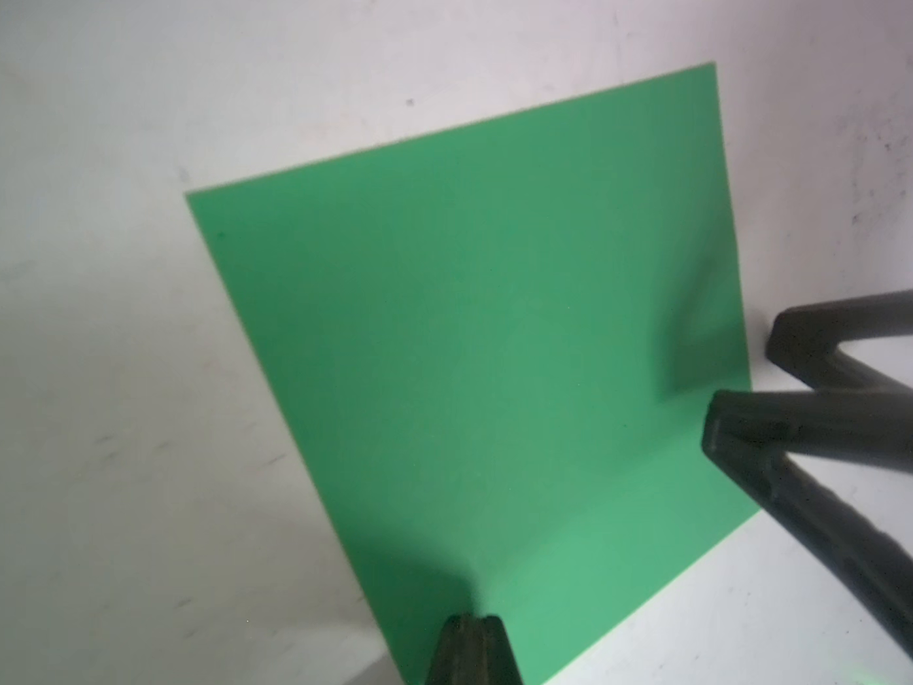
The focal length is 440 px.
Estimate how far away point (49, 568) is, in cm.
6.4
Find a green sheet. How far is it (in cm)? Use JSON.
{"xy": [484, 284], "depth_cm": 8.4}
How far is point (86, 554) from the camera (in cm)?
6.6
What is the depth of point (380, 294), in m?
0.077
